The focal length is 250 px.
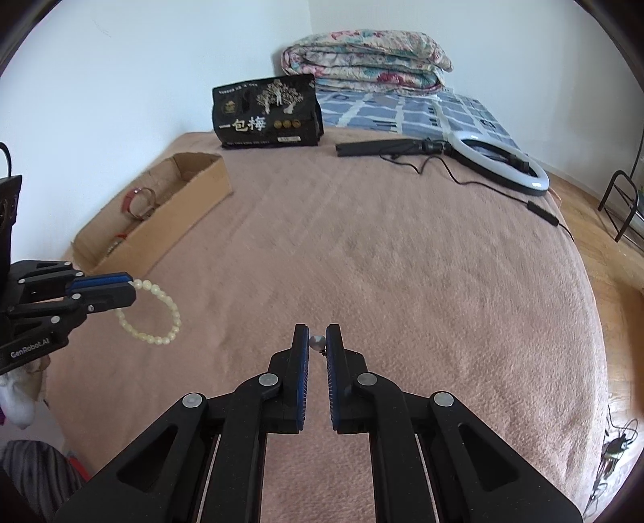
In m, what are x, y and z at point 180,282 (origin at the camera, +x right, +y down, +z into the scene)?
(-0.156, 0.017, 0.254)

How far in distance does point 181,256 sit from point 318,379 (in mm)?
226

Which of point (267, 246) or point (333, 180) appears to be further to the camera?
point (333, 180)

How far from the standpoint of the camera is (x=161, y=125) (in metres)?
0.52

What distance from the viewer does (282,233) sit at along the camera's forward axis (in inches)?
11.36

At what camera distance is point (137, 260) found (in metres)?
0.25

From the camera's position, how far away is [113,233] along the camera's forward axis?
1.053 feet

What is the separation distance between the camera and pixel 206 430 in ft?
0.20

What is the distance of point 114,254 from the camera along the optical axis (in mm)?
210

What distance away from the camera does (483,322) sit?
0.19 meters

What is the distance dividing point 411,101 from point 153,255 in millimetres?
988

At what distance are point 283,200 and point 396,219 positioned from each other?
153mm

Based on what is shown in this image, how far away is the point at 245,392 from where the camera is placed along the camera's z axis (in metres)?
0.07

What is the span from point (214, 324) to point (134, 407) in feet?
0.41

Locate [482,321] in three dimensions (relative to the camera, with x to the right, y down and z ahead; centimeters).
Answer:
(15.5, 5.0, 19.1)

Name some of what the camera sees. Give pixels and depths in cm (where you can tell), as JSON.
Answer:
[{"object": "pale bead bracelet", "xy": [150, 311]}, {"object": "pink blanket", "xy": [402, 262], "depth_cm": 24.5}, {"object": "small silvery bead", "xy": [316, 342], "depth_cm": 12.1}]

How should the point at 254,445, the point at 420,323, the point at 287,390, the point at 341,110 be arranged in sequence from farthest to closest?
the point at 341,110 → the point at 420,323 → the point at 287,390 → the point at 254,445

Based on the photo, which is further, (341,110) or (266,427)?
(341,110)
